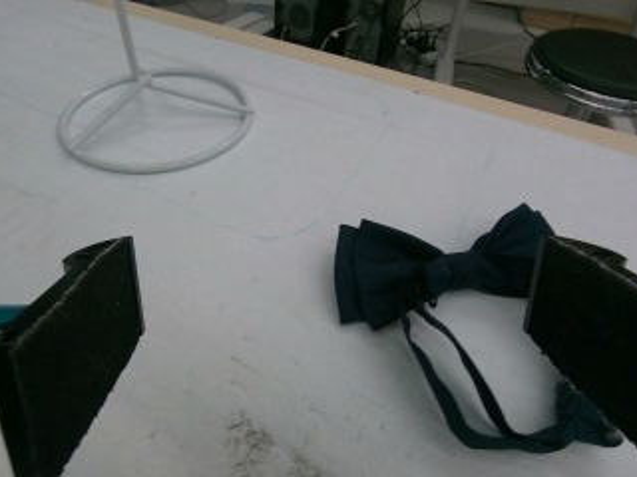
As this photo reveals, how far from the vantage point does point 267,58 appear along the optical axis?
1.262 feet

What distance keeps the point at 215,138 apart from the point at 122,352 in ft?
0.768

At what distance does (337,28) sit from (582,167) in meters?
1.435

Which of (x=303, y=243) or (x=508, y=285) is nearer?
(x=508, y=285)

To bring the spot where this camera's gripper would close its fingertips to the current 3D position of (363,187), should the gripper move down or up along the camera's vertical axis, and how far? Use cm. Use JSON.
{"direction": "up", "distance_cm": 3.8}

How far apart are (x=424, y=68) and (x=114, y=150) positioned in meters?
1.752

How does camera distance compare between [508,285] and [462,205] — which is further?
[462,205]

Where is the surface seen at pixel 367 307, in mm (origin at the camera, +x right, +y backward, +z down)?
(22, -197, 31)

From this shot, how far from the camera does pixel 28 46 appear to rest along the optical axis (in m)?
0.379

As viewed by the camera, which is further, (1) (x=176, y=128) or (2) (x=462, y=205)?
(1) (x=176, y=128)

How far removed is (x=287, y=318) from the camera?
20.0 centimetres

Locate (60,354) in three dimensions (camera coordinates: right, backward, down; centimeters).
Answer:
(-3.9, -6.2, 1.8)

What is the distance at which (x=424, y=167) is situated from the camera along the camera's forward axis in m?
0.286

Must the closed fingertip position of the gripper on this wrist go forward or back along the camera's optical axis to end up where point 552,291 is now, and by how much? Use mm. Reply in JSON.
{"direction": "back", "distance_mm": 18}

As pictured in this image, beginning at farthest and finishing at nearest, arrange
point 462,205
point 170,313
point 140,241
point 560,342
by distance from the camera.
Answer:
point 462,205 → point 140,241 → point 170,313 → point 560,342

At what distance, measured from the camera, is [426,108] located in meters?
0.338

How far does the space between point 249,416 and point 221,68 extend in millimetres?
300

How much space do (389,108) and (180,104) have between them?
0.160 meters

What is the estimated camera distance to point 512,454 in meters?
0.168

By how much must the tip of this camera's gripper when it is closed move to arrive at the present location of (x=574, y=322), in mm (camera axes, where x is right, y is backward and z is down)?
(50, 24, 10)

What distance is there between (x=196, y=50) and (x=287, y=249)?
0.850ft

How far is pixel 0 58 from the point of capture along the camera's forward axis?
14.17 inches

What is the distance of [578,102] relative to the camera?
0.917 metres

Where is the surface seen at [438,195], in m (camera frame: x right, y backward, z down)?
(0.072, -0.267, -0.026)

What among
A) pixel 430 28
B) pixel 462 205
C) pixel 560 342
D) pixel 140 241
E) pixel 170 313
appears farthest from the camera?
pixel 430 28

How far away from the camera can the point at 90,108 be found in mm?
313

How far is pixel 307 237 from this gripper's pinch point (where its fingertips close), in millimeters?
124
